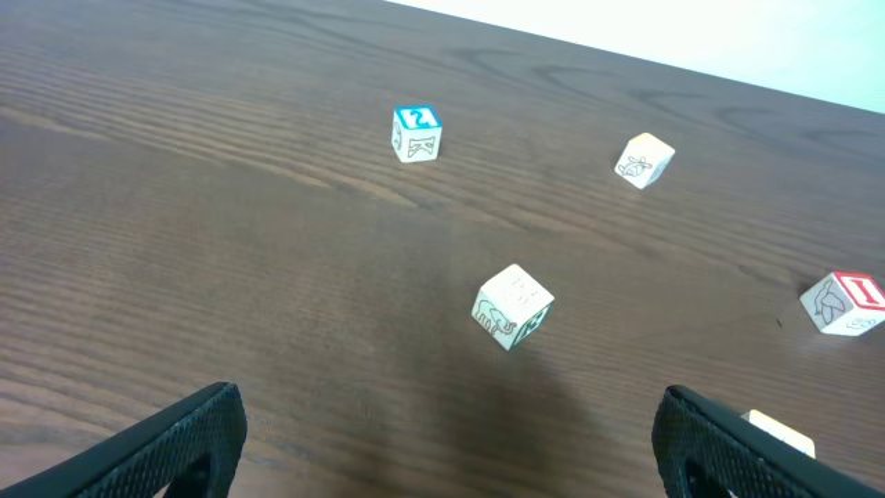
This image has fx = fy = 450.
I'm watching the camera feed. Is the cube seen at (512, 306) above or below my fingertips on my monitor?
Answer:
In the 2D image, the cube seen at (512, 306) is above the fingertips.
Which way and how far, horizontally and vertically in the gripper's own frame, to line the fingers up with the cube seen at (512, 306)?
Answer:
To center the cube seen at (512, 306) on the tool axis, the gripper moves 35 mm to the right and 57 mm down.
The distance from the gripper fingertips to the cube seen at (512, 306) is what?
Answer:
The straight-line distance between the gripper tips and the cube seen at (512, 306) is 143 mm.
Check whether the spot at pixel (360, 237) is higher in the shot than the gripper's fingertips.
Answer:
Yes.
